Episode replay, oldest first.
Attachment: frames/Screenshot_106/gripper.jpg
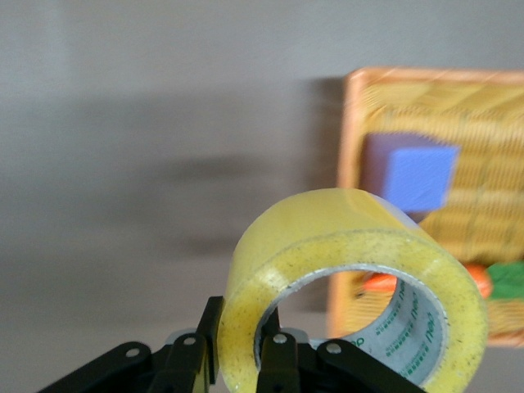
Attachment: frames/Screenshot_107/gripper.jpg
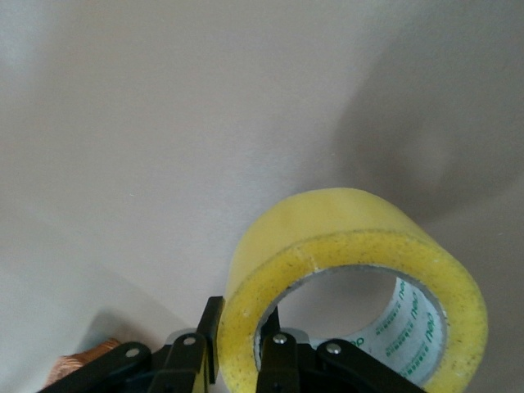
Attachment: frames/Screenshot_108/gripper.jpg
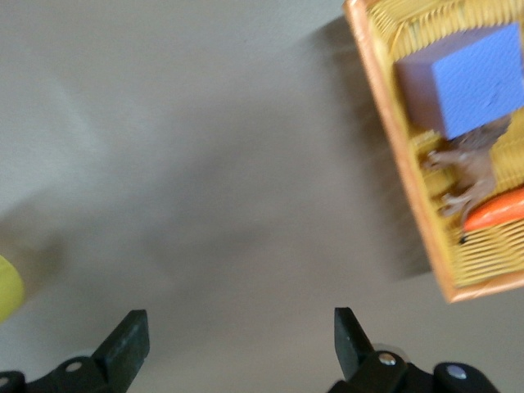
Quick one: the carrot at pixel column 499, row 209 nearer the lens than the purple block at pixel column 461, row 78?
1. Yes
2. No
2. No
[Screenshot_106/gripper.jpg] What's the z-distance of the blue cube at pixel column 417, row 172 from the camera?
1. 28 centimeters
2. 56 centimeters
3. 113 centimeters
1. 28 centimeters
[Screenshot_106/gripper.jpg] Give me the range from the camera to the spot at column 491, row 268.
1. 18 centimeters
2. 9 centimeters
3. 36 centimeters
3. 36 centimeters
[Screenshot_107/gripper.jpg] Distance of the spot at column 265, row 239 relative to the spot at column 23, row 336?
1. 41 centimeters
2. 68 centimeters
2. 68 centimeters
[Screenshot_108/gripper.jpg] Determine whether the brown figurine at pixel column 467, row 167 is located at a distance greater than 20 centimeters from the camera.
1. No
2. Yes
2. Yes
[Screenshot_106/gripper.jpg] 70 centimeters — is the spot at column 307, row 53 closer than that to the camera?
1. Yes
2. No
1. Yes
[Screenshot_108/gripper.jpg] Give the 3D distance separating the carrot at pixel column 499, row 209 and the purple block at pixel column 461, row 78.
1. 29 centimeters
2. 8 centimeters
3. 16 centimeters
3. 16 centimeters
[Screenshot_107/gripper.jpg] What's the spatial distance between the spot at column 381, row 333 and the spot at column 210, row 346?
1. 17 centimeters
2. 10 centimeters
2. 10 centimeters
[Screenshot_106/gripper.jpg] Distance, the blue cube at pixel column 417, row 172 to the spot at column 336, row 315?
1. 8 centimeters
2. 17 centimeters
2. 17 centimeters
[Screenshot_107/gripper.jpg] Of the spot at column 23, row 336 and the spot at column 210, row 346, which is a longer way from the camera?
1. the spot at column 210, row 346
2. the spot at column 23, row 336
2. the spot at column 23, row 336
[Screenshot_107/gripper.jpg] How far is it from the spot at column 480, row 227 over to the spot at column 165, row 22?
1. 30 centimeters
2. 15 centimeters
1. 30 centimeters
